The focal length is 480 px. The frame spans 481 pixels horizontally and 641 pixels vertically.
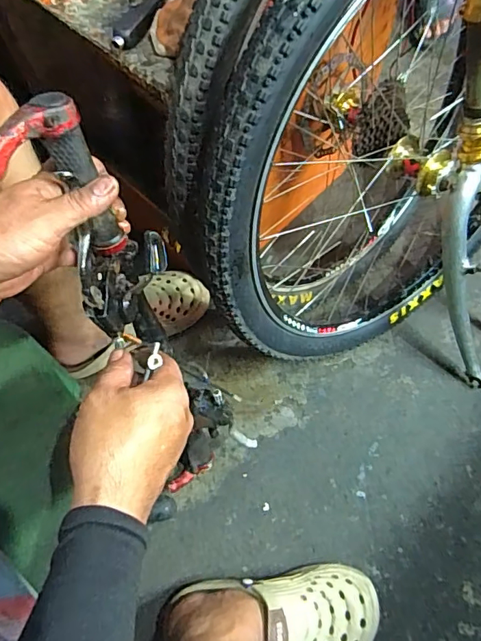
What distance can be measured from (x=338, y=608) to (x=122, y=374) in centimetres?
49.4

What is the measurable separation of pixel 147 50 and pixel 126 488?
1.460 ft

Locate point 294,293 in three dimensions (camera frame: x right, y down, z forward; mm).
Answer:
(90, -47, 779)

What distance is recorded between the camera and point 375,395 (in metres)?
0.836

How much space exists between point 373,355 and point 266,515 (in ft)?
1.058

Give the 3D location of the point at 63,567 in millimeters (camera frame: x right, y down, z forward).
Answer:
(-103, 143, 299)

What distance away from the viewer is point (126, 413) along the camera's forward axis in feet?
1.156

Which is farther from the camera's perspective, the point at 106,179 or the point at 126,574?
the point at 106,179

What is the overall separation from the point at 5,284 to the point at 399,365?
67.3 cm

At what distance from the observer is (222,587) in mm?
690

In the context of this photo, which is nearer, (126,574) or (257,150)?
(126,574)

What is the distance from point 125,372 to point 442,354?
65.2cm

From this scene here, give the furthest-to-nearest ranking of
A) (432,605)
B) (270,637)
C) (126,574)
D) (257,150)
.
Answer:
(432,605), (270,637), (257,150), (126,574)

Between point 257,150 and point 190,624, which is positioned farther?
point 190,624

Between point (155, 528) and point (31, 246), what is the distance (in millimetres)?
570

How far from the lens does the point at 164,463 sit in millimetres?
362

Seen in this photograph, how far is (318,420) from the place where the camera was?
0.818 m

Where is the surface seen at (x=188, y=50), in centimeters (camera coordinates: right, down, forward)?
(-4.8, -25.2, 42.5)

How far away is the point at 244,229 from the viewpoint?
0.477 meters

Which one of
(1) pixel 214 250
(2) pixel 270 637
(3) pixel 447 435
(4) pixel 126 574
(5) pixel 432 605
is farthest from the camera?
(3) pixel 447 435

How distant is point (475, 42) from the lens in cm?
48.2

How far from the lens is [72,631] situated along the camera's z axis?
280 mm

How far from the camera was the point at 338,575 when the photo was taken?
0.697 m
